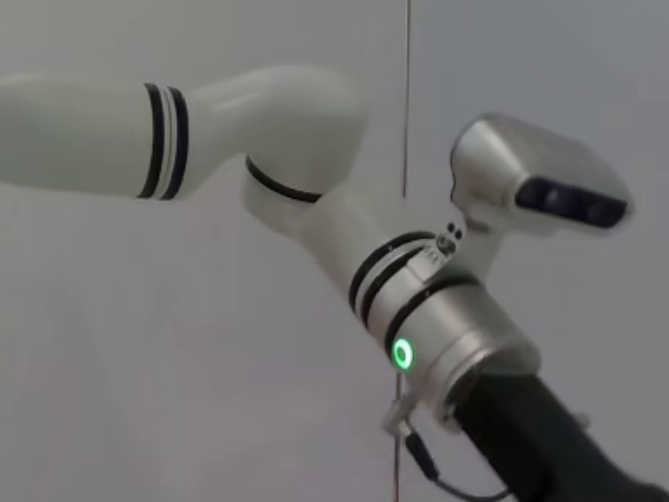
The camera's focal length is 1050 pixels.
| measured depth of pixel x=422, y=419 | 0.764m |
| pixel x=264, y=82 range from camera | 0.518m |
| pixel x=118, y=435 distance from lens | 0.755m |
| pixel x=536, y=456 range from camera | 0.450m |
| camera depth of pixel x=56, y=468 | 0.754m |
